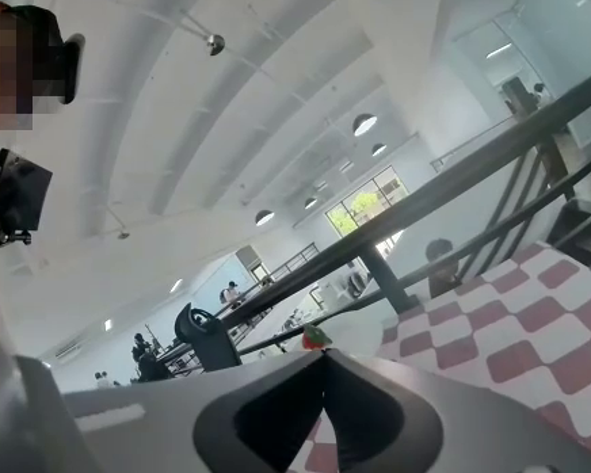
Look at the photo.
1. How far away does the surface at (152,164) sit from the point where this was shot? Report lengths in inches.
Roughly 134.8 inches
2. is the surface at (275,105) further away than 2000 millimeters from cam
Yes
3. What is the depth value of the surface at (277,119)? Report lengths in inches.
Roughly 165.8 inches
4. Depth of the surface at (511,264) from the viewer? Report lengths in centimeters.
Roughly 37.6 centimeters
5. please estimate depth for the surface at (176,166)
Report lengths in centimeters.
Roughly 390.5 centimeters
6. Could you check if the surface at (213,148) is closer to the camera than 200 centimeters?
No
